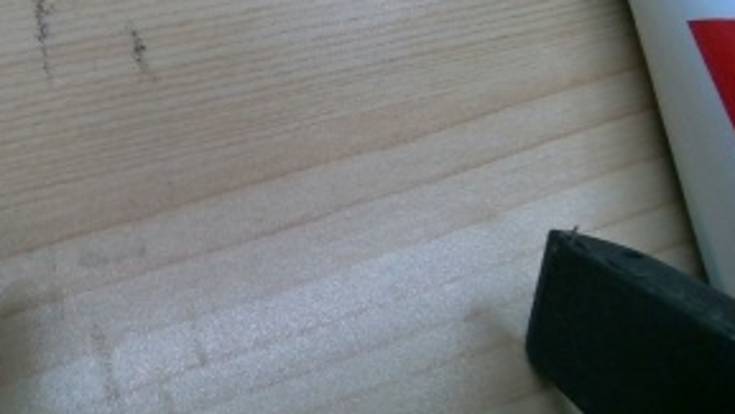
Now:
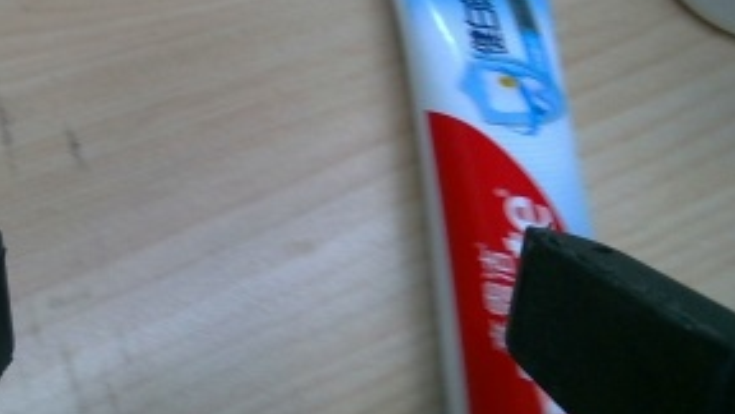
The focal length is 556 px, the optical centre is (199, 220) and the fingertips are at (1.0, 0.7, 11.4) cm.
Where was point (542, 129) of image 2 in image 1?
out of view
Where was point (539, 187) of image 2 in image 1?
out of view
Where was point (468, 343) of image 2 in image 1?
out of view
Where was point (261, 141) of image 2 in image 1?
[409, 67]
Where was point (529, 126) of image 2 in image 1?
out of view
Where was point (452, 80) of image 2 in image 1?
out of view
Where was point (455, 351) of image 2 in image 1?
out of view
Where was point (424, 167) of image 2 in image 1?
[671, 110]
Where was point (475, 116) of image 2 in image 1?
out of view
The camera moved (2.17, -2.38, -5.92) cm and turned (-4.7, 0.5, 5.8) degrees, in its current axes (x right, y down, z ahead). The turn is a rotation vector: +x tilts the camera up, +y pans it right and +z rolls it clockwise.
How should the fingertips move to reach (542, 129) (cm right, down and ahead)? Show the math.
In image 1: out of view, so can't triangulate
Estimated depth ~ 14.9 cm
Right of the camera = (x - centre x) * depth / focal length = (542 - 199) * 14.9 / 556 = 9.2 cm
Down from the camera = (y - centre y) * depth / focal length = (129 - 220) * 14.9 / 556 = -2.4 cm
Offset = (right, down, depth) - fingertips = (9.2, -2.4, 14.9) - (1.0, 0.7, 11.4) = (8.2, -3.1, 3.5) cm
Would the fingertips close on that exact spot? no
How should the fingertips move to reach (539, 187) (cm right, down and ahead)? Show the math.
In image 1: out of view, so can't triangulate
Estimated depth ~ 13.9 cm
Right of the camera = (x - centre x) * depth / focal length = (539 - 199) * 13.9 / 556 = 8.5 cm
Down from the camera = (y - centre y) * depth / focal length = (187 - 220) * 13.9 / 556 = -0.8 cm
Offset = (right, down, depth) - fingertips = (8.5, -0.8, 13.9) - (1.0, 0.7, 11.4) = (7.5, -1.5, 2.5) cm
Would the fingertips close on that exact spot? no
